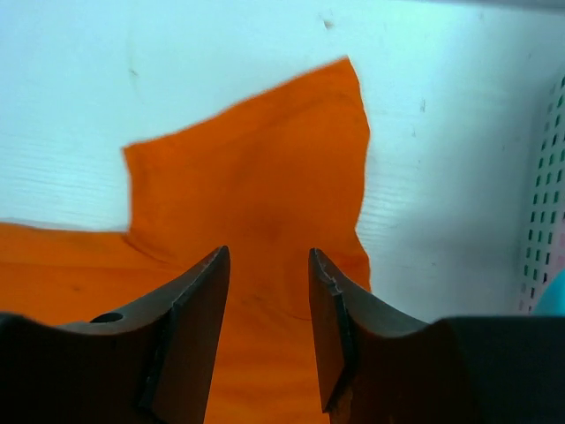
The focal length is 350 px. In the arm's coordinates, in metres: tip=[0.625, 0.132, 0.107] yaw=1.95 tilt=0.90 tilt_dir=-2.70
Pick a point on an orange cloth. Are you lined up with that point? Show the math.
Orange cloth: pixel (261, 180)
Where the gripper would land if lowered straight down: (281, 243)
Gap right in the image ≈ -0.014 m
Gap up in the image ≈ 0.040 m
Image right, in the arm's axes = (cos(yaw), sin(yaw)) = (cos(1.95), sin(1.95)) = (-0.370, 0.929)
Image up, in the arm's axes = (-sin(yaw), cos(yaw)) = (-0.929, -0.370)
Move = gap right × image right + gap up × image up = -0.014 × (-0.370, 0.929) + 0.040 × (-0.929, -0.370) = (-0.032, -0.028) m
Goal = tip + move = (0.625, 0.132) + (-0.032, -0.028) = (0.593, 0.104) m
Distance to move = √((-0.032)² + (-0.028)²) = 0.043 m
Lined up (within 0.02 m)? 0.043 ≥ 0.02, so no
